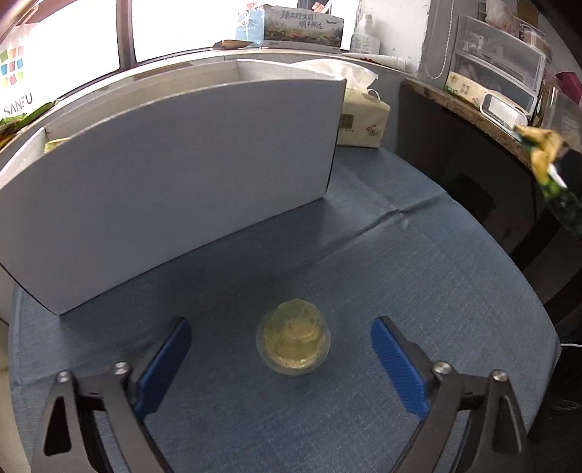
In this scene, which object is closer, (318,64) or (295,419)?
(295,419)

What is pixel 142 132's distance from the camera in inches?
3.85

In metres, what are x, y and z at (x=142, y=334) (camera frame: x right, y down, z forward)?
(-0.102, 0.066, 0.127)

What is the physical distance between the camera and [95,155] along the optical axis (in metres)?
0.086

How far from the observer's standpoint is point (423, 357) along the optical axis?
2.81 inches

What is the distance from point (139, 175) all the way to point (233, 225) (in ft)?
0.298

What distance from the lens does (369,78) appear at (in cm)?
25.8

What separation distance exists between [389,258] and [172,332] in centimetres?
17.3

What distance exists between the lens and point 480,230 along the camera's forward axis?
0.233m

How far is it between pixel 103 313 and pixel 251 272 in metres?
0.126

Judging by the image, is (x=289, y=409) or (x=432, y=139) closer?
(x=289, y=409)

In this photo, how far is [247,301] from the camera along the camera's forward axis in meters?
0.154

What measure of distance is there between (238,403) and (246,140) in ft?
0.533

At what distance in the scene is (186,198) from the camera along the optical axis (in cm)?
14.5

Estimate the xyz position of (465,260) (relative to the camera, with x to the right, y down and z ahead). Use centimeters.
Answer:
(18.4, 2.1, 19.6)

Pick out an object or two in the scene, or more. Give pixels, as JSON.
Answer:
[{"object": "clear jelly cup", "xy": [293, 342]}]

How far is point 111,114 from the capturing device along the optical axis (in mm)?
200

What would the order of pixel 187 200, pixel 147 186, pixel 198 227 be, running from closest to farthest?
pixel 147 186
pixel 187 200
pixel 198 227
